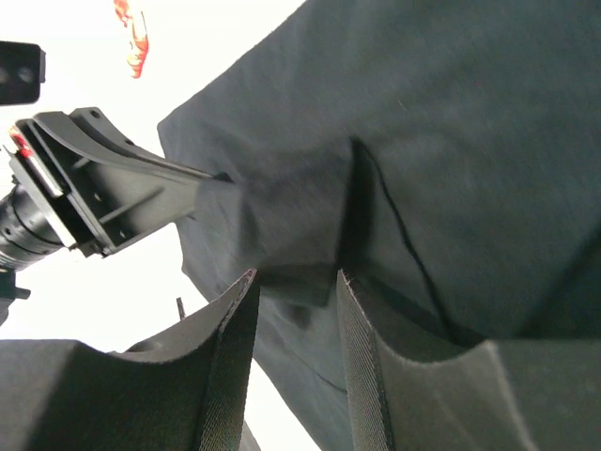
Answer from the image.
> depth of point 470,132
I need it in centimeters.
About 10.2 cm.
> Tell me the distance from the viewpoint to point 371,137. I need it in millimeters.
143 mm from the camera.
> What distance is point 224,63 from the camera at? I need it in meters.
Looks like 0.280 m.
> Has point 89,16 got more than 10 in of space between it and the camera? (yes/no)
Yes
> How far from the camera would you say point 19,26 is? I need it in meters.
0.694 m, roughly.
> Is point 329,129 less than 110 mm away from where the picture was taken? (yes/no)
No
